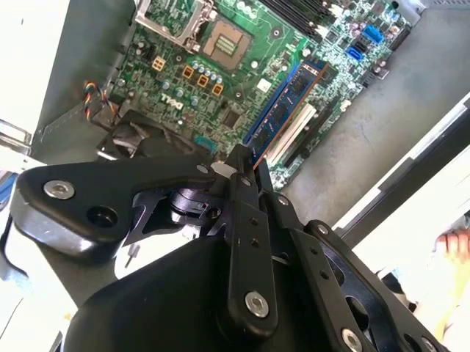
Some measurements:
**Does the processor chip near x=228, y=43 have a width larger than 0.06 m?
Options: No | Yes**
No

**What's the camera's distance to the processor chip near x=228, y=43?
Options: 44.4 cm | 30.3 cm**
30.3 cm

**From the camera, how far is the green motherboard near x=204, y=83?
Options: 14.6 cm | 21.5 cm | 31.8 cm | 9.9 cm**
31.8 cm

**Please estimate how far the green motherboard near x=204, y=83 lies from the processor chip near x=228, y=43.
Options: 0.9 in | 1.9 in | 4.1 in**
1.9 in

